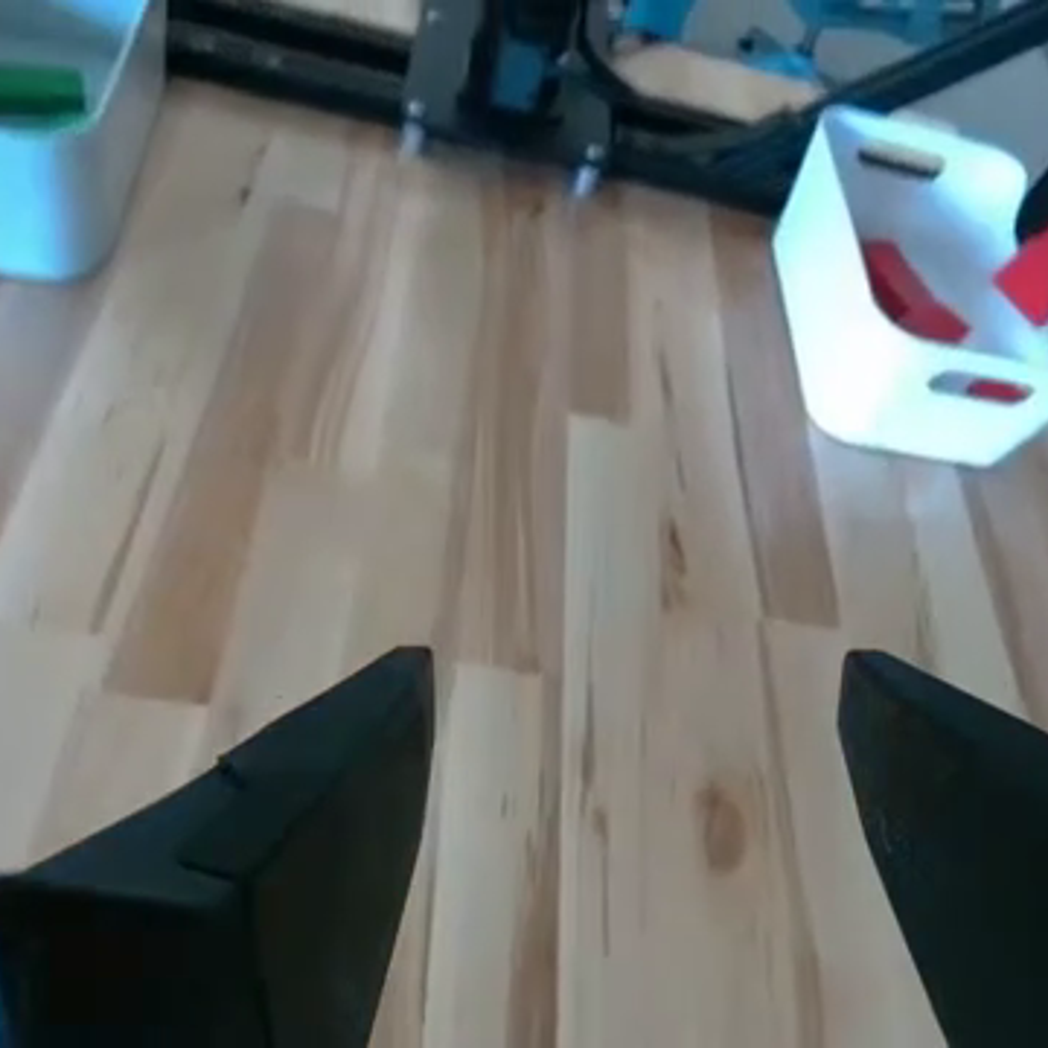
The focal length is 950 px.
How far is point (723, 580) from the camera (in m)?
0.439
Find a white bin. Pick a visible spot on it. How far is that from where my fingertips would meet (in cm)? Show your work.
Where the fingertips would meet: at (655, 698), depth ≈ 11.0 cm
White bin: at (889, 379), depth ≈ 46.7 cm
Ahead = object depth - fingertip depth = 46.7 - 11.0 = 35.7 cm
Right of the fingertips ≈ 14.9 cm
Down from the fingertips ≈ -9.5 cm
Distance = √(ahead² + right² + down²) = √(35.7² + 14.9² + (-9.5)²) = 39.8 cm
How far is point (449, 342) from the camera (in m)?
0.481
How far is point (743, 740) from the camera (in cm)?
39.3
